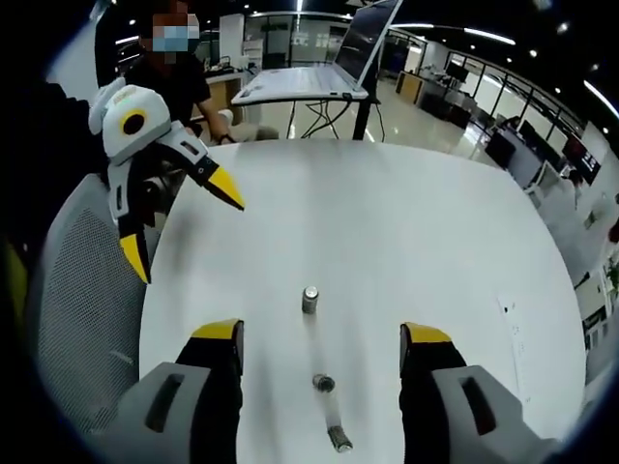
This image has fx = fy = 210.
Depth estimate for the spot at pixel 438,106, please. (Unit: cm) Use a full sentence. The camera sees the spot at pixel 438,106 at a depth of 317.4 cm.
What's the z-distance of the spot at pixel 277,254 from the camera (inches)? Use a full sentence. From the viewpoint of this photo, the spot at pixel 277,254 is 10.8 in away.
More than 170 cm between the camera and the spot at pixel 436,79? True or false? true
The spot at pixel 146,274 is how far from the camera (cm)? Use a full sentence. The z-distance from the camera to the spot at pixel 146,274 is 13.8 cm.
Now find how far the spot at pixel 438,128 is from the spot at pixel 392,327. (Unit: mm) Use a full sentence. As the crow flies, the spot at pixel 392,327 to the spot at pixel 438,128 is 3984 mm.
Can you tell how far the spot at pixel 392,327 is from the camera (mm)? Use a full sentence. Along the camera's viewing axis, the spot at pixel 392,327 is 225 mm out.
